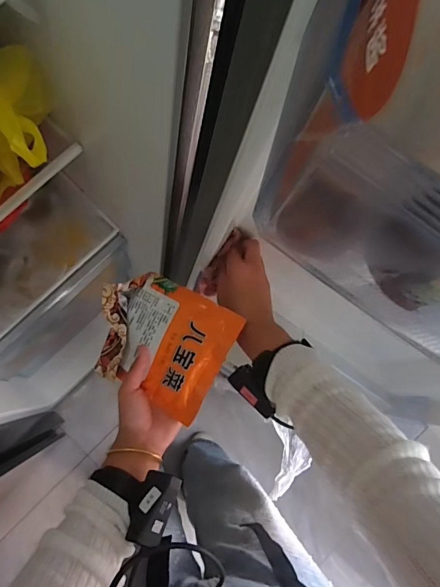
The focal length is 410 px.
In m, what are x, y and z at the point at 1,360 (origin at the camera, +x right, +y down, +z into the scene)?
(-0.450, 0.138, 0.804)

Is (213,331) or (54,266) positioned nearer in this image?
(213,331)

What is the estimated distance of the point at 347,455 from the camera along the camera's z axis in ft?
1.195

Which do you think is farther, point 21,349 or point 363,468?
point 21,349

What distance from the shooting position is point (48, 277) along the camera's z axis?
87.1 centimetres

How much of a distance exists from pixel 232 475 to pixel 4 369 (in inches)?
22.40

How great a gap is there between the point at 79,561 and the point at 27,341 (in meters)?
0.608

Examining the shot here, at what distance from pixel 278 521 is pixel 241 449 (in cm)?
68.7

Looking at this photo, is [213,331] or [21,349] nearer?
[213,331]

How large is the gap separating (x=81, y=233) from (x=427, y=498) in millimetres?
819

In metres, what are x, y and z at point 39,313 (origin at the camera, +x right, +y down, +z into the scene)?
(-0.372, 0.043, 0.818)

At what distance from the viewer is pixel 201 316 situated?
18.47 inches

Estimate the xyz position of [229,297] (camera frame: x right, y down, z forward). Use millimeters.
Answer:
(12, 8, 514)

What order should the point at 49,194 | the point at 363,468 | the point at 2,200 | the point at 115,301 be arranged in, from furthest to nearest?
1. the point at 49,194
2. the point at 2,200
3. the point at 115,301
4. the point at 363,468

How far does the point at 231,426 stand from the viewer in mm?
1349

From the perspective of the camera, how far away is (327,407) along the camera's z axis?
0.394m

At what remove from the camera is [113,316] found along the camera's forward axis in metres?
0.479

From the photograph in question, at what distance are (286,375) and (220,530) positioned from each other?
0.412 metres

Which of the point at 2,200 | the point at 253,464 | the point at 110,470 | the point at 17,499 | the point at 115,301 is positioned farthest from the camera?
the point at 253,464

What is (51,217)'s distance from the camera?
861 mm

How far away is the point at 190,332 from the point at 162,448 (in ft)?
0.447

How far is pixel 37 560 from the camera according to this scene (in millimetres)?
342

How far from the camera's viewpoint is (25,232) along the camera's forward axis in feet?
2.686
